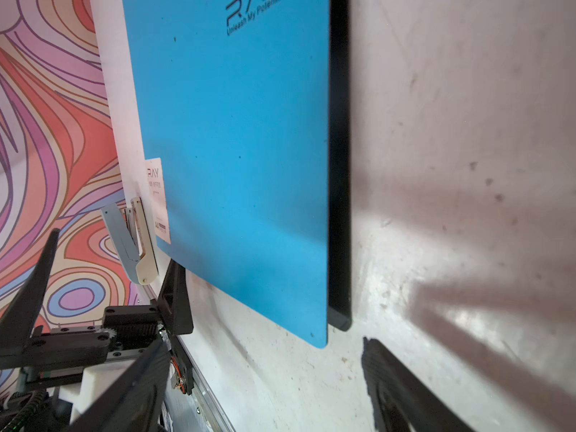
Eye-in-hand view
1. For the spot at pixel x=115, y=87 and the spot at pixel x=382, y=369, whose distance to the camera is larger?
The spot at pixel x=115, y=87.
2. At what distance from the camera does the spot at pixel x=82, y=358 appear in inches?
About 6.8 inches.
3. What's the distance to the spot at pixel x=472, y=214 from the camera position in inches?
About 3.4 inches.
